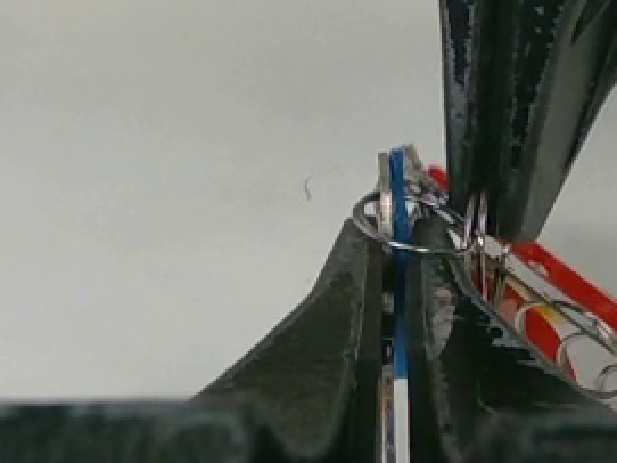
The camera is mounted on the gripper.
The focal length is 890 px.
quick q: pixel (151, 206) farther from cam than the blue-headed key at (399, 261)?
Yes.
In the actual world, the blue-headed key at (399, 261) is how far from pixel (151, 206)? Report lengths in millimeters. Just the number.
282
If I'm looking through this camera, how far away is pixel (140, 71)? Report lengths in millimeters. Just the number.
439
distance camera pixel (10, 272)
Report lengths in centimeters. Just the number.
42.3
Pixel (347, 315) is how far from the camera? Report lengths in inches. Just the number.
4.0
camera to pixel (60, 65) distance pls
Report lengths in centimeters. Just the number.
47.7
